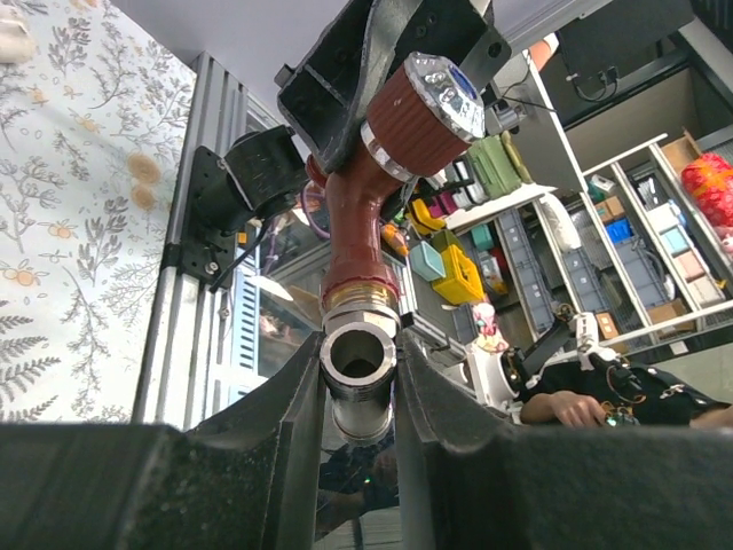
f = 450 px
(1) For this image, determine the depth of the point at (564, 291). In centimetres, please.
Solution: about 404.7 centimetres
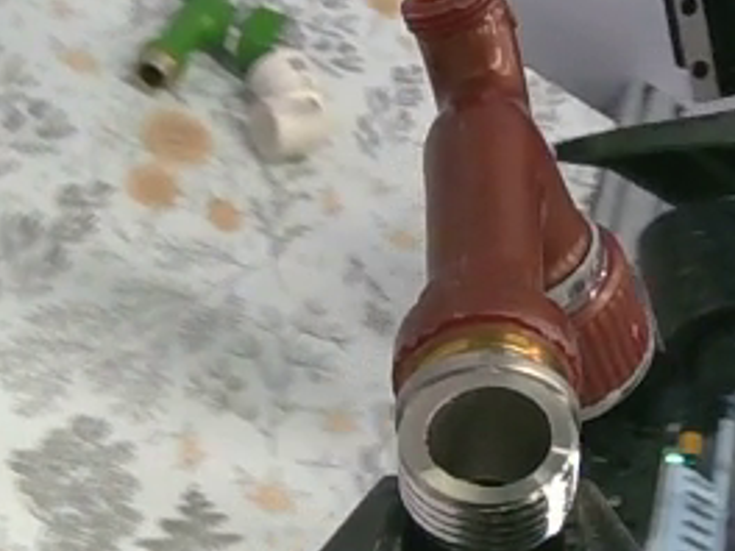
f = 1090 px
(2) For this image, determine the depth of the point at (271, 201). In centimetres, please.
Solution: about 62.0 centimetres
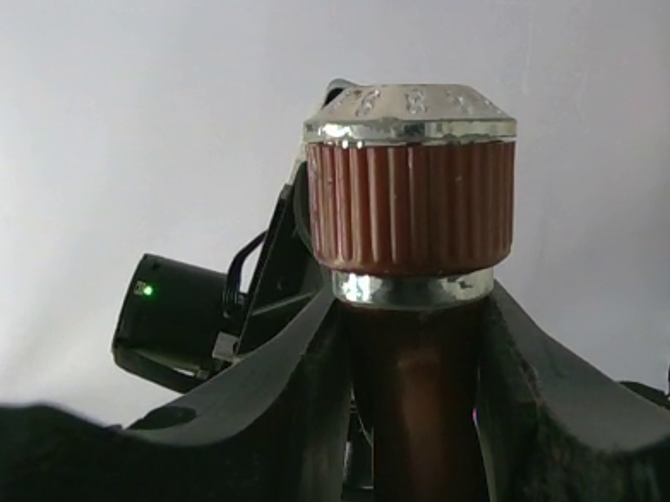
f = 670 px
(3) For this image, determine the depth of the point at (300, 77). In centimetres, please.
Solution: about 79.7 centimetres
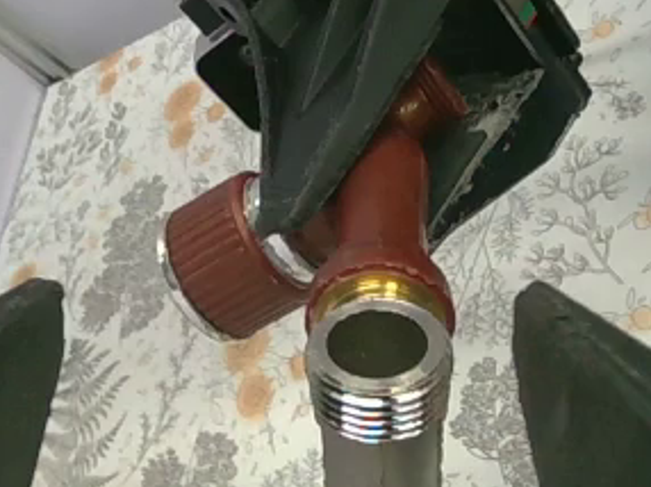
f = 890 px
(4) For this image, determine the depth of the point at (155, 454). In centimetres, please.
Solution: about 59.1 centimetres
